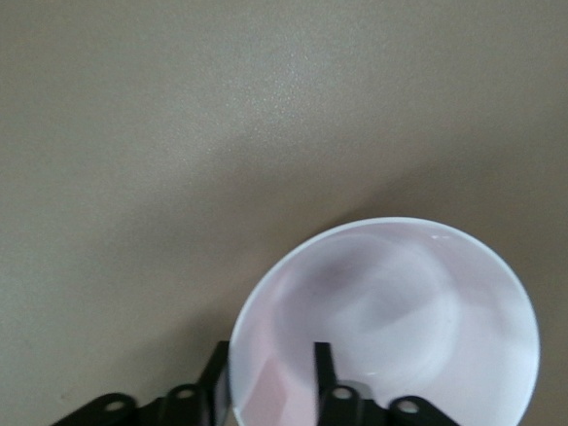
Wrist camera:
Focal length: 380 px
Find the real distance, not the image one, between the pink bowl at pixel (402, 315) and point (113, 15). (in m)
0.168 meters
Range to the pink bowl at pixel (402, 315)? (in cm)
16.0 centimeters
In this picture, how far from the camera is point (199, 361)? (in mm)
176 millimeters
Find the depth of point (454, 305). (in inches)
6.0 inches
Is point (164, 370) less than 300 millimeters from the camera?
yes
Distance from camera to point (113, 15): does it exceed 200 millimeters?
no
